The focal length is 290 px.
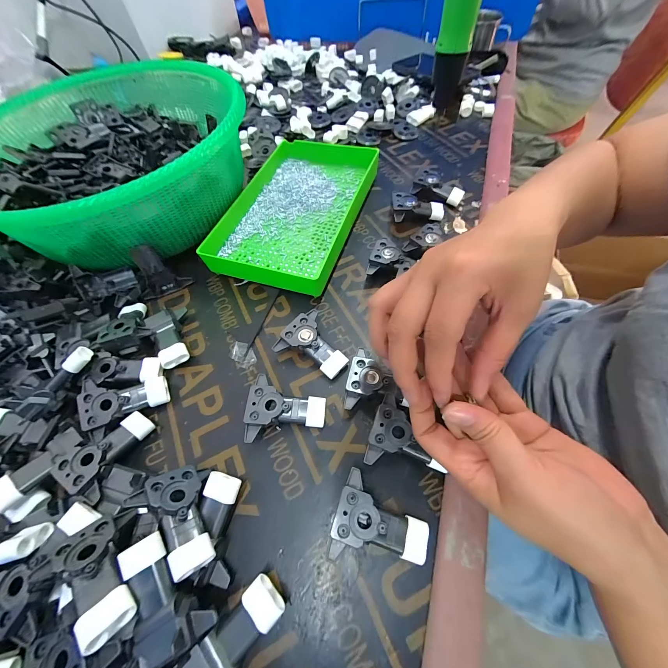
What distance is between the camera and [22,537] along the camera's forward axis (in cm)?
19.1

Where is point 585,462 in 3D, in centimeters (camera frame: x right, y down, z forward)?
(15.1, 7.7, 17.1)

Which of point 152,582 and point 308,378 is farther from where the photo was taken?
point 308,378

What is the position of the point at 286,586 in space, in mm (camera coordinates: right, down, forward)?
(-33, 177, 200)

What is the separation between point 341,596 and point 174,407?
0.671 feet

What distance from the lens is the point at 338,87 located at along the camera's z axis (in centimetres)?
54.8

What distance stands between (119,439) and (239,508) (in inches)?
4.65

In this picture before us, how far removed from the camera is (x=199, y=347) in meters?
0.30

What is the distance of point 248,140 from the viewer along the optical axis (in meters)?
0.48

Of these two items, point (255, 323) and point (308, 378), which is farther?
point (255, 323)

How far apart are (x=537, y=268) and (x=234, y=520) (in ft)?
0.90

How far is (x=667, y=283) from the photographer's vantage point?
0.21 m

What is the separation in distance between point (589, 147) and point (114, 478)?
51.1cm

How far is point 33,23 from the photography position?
540mm

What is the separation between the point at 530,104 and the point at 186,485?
1.33m

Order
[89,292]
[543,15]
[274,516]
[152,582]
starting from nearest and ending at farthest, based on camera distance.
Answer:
[152,582] < [274,516] < [89,292] < [543,15]

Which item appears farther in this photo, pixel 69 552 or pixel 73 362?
pixel 73 362

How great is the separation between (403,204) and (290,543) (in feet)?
1.21

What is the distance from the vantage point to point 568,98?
921mm

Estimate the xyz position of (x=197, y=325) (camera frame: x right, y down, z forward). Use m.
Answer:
(-0.151, -0.009, 0.316)

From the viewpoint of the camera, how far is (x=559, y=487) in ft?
0.49

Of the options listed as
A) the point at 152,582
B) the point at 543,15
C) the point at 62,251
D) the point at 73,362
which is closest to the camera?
the point at 152,582

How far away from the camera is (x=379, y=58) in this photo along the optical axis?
61.1 centimetres
